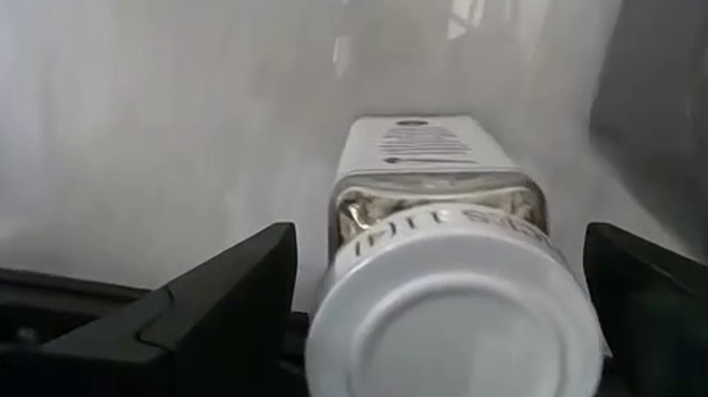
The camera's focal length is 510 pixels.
How far away from the viewer does the white-topped spice jar at (444, 331) sit?
[A] 78 mm
[B] 119 mm
[C] 182 mm

A

